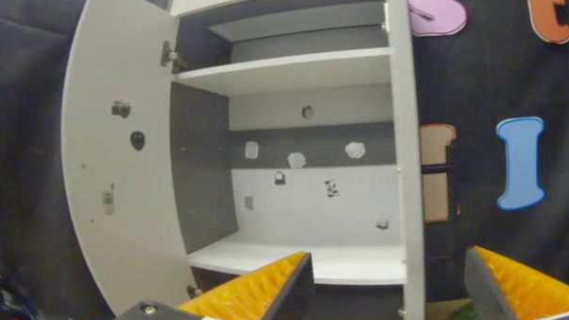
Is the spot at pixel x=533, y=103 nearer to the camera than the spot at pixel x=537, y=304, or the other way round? the spot at pixel x=537, y=304
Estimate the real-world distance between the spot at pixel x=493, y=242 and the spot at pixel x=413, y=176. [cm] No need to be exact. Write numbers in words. eighty-two centimetres
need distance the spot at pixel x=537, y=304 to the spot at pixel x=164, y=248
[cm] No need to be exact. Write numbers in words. sixty-three centimetres
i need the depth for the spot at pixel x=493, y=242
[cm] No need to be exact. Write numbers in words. seventy-six centimetres
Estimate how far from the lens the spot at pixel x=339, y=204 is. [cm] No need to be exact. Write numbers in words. eighty centimetres
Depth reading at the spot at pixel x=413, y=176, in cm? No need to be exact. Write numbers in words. twenty-two centimetres
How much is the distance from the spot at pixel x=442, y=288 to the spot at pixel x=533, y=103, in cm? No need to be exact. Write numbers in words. seventy-five centimetres
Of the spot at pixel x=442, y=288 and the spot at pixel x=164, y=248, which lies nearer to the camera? the spot at pixel x=164, y=248
